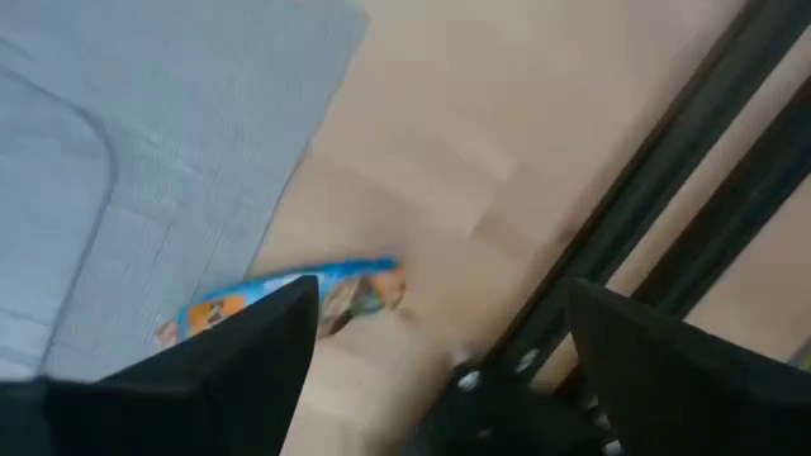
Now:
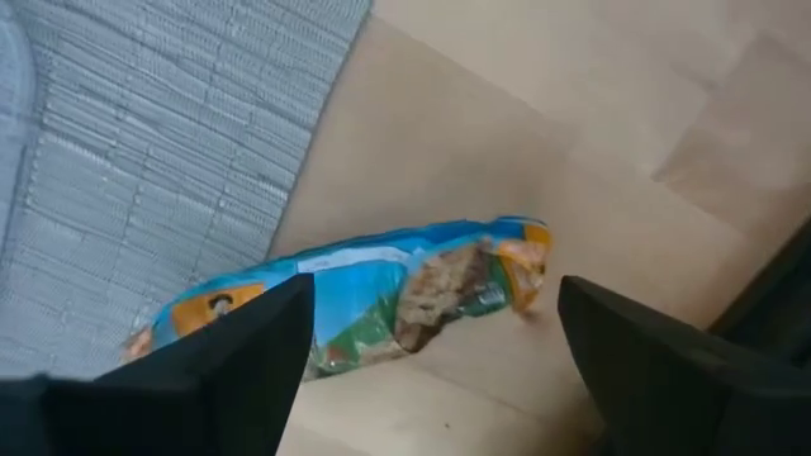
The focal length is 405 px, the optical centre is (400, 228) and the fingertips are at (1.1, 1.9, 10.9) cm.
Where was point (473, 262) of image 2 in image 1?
[362, 283]
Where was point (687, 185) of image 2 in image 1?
[489, 239]
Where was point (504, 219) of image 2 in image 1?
[382, 259]
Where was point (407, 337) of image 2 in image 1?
[326, 325]
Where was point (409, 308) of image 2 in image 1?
[327, 308]
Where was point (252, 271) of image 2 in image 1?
[236, 288]
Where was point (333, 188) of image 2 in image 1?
[287, 240]
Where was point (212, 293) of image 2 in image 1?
[212, 300]
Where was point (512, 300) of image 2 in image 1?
[384, 304]
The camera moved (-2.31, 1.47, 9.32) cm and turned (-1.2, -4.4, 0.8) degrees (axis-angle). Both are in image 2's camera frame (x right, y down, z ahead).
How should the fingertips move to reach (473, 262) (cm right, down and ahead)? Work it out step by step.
Same point in image 1: (362, 283)
Lens distortion: small
With the camera's turn undone = (362, 283) rotated by (1.2, 4.4, -0.8) degrees = (394, 274)
Shift in x = 394 - 473 = -79 px
Pixels from centre = 394 - 400 = -6 px
Depth = (focal length * move right - pixels from centre * move ahead) / shift = (405 * (-2.31) - (-6) * 9.32) / (-79) = (-935.55 - (-55.92)) / (-79) = -879.63 / (-79) = 11.1 cm
Right of the camera = (x - centre x) * depth / focal length = (473 - 400) * 11.1 / 405 = 2.0 cm
Down from the camera = (y - centre y) * depth / focal length = (262 - 228) * 11.1 / 405 = 0.9 cm
Offset = (right, down, depth) - fingertips = (2.0, 0.9, 11.1) - (1.1, 1.9, 10.9) = (0.9, -1.0, 0.2) cm
Between the fingers? yes
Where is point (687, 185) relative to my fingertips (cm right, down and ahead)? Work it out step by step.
Same point in image 1: (489, 239)
Lens distortion: small
With the camera's turn undone = (489, 239) rotated by (1.2, 4.4, -0.8) degrees = (522, 229)
Shift in x = 522 - 687 = -165 px
Pixels from centre = 522 - 400 = 122 px
Depth = (focal length * move right - pixels from centre * move ahead) / shift = (405 * (-2.31) - 122 * 9.32) / (-165) = (-935.55 - 1137.04) / (-165) = -2072.59 / (-165) = 12.6 cm
Right of the camera = (x - centre x) * depth / focal length = (687 - 400) * 12.6 / 405 = 8.9 cm
Down from the camera = (y - centre y) * depth / focal length = (185 - 228) * 12.6 / 405 = -1.3 cm
Offset = (right, down, depth) - fingertips = (8.9, -1.3, 12.6) - (1.1, 1.9, 10.9) = (7.8, -3.2, 1.7) cm
Between the fingers? no
